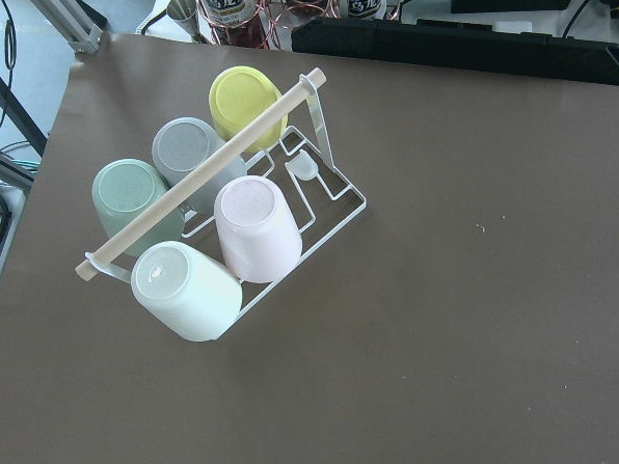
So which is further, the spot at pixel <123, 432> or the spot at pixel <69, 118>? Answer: the spot at pixel <69, 118>
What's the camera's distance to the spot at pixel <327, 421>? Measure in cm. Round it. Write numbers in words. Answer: forty-eight centimetres
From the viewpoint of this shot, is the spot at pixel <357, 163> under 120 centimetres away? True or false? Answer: true
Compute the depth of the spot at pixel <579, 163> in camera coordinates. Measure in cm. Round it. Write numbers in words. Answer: fifty-two centimetres
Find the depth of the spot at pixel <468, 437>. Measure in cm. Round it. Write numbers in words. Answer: forty-six centimetres
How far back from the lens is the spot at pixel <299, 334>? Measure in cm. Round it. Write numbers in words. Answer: fifty-one centimetres
